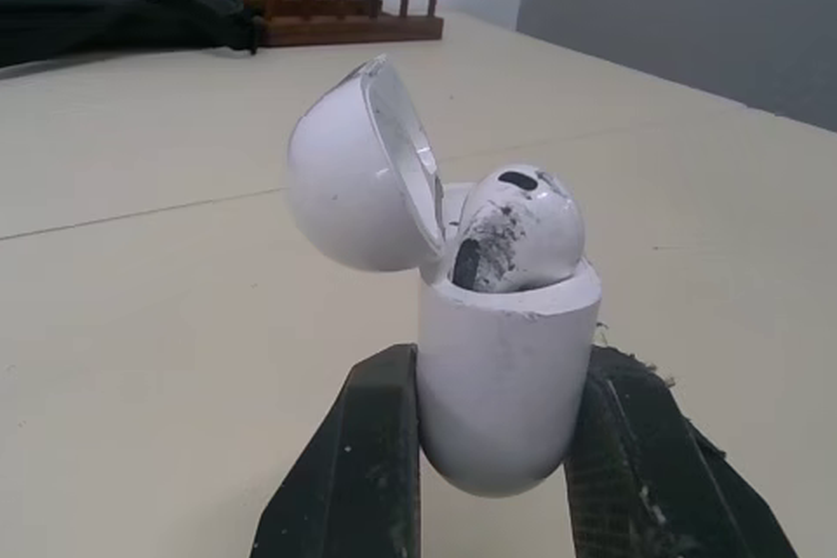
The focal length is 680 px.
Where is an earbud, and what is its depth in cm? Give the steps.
Pixel: (522, 232)
Endpoints: (517, 166), (517, 291)
Apparent size = 291 - 166 = 125 px
Physical size ≈ 1.4 cm
Depth = focal length × physical size / apparent size = 680 × 1.4 / 125 = 7.6 cm
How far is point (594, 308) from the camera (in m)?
0.074
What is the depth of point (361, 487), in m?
0.065
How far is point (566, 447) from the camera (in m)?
0.081
